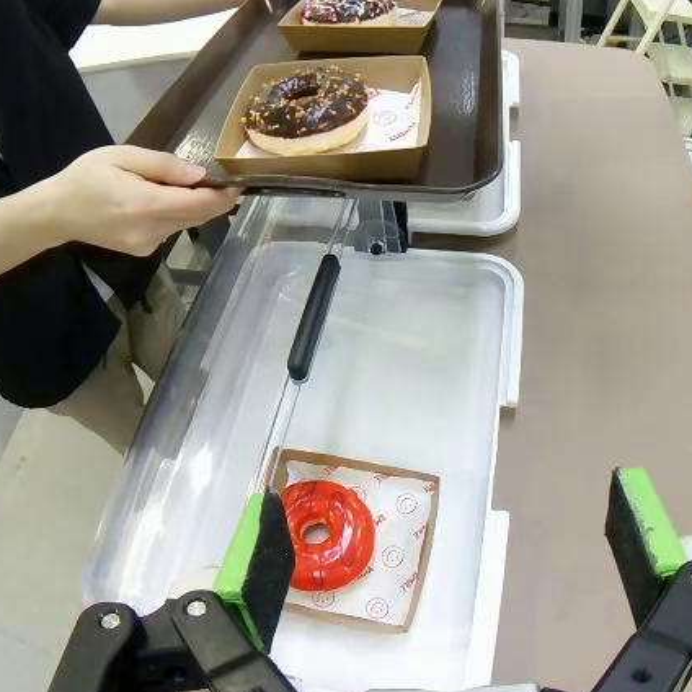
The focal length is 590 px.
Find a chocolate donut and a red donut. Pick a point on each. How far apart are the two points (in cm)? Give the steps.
Chocolate donut: at (309, 111), depth ≈ 42.2 cm
Red donut: at (327, 565), depth ≈ 41.8 cm
Difference in the image plane ≈ 34.1 cm
Depth difference = 42.2 − 41.8 = 0.4 cm
Distance = √(difference in the image plane² + depth difference²) = √(34.1² + 0.4²) = 34.1 cm
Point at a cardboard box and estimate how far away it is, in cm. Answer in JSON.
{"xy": [397, 74], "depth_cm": 46.9}
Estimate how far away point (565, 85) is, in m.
0.89
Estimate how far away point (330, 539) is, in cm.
43.4
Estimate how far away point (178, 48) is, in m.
1.15
